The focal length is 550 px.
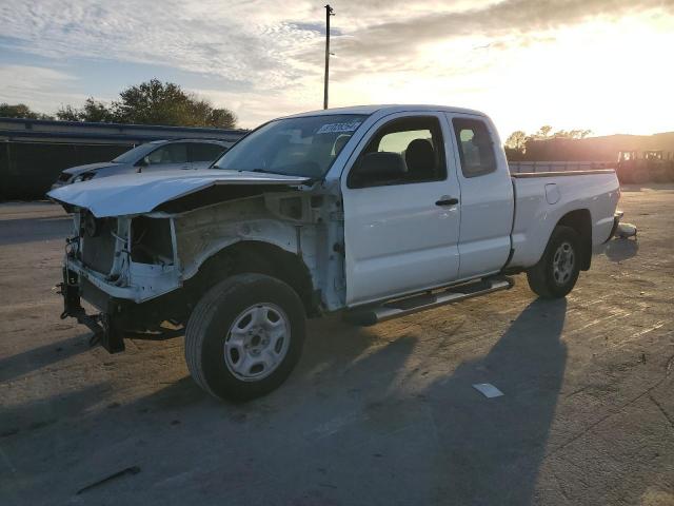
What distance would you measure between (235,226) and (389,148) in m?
1.68

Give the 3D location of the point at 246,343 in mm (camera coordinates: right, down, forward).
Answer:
(-598, 598, 3645)

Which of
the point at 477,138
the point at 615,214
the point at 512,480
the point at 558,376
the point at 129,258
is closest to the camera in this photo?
the point at 512,480

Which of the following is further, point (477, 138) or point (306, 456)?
point (477, 138)

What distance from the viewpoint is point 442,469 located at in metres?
2.91

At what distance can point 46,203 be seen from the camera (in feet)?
61.7

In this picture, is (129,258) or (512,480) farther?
(129,258)

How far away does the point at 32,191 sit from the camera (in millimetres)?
19828

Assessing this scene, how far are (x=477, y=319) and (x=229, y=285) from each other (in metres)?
2.92

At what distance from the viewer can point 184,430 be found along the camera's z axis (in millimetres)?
3322

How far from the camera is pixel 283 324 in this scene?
3791mm

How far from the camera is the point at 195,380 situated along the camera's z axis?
352 cm

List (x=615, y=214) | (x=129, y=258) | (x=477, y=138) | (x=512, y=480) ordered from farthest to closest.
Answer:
(x=615, y=214), (x=477, y=138), (x=129, y=258), (x=512, y=480)

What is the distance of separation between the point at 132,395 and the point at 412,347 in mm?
2276

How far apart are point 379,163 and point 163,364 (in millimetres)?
2293

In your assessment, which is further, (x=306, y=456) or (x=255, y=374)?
(x=255, y=374)

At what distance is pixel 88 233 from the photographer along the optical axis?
154 inches

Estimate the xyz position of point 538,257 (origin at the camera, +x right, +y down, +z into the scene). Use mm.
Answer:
(2137, 50, 5812)

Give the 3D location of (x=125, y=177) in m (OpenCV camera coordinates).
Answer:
(-1.66, -0.59, 4.31)

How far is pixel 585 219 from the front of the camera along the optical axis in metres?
6.38

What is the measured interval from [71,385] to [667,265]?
8170 mm

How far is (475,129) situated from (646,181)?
38020 mm

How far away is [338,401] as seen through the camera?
3.72 meters
